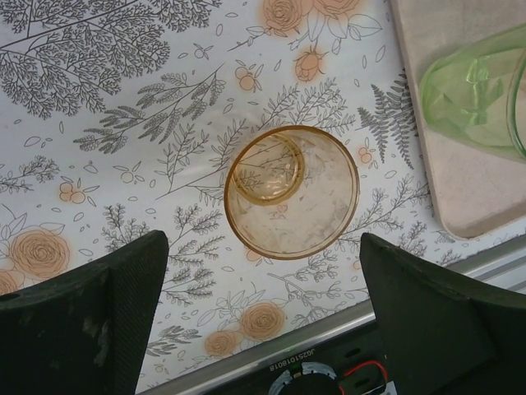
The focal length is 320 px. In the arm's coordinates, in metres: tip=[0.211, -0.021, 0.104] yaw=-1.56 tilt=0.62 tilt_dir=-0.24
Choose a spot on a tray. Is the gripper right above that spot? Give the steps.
Tray: pixel (477, 188)
Where the gripper would land: (242, 191)
Offset right in the image ≈ 0.207 m
Offset up in the image ≈ -0.010 m
Image right, in the arm's axes = (cos(yaw), sin(yaw)) = (cos(-1.56), sin(-1.56)) = (0.011, -1.000)
Image up, in the arm's axes = (-sin(yaw), cos(yaw)) = (1.000, 0.011)
Move = offset right · image right + offset up · image up = 0.207 · (0.011, -1.000) + (-0.010) · (1.000, 0.011) = (-0.008, -0.207) m
Goal = tip + move = (0.211, -0.021) + (-0.008, -0.207) = (0.203, -0.228) m
Length of the move = √((-0.008)² + (-0.207)²) = 0.207 m
Lined up (within 0.02 m)? 0.207 ≥ 0.02, so no
